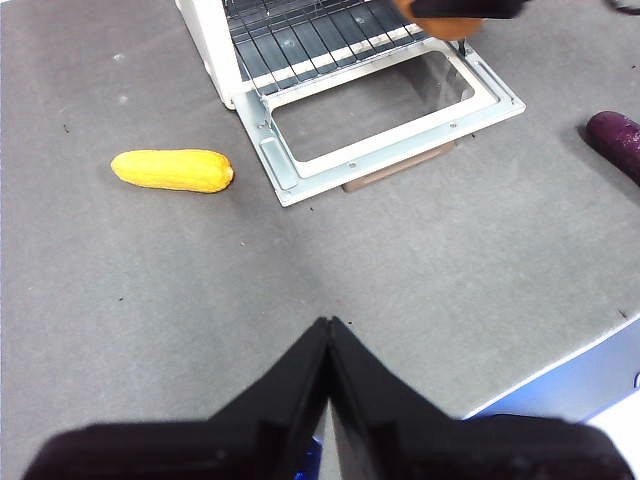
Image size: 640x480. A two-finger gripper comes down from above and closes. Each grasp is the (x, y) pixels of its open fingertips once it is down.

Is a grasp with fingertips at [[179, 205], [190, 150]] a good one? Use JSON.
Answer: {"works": true}

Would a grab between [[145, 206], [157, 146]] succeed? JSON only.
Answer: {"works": true}

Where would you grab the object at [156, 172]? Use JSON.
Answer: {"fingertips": [[167, 208], [173, 146]]}

